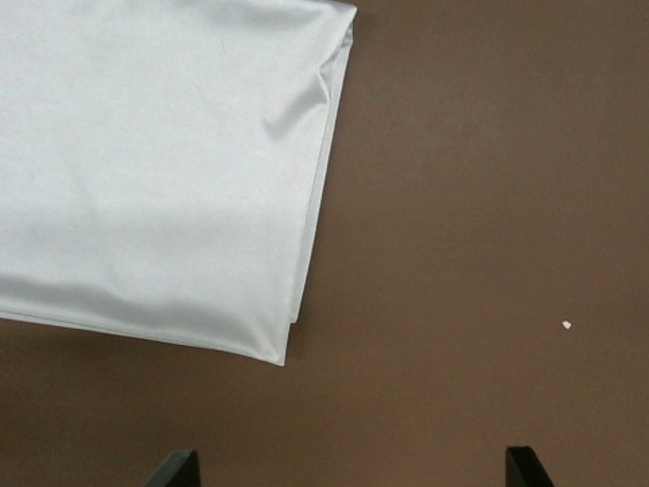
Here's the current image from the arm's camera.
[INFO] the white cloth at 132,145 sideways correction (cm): 22.3 to the left
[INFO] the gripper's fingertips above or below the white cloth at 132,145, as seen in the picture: below
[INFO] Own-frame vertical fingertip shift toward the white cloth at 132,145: up
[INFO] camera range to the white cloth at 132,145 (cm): 47.5
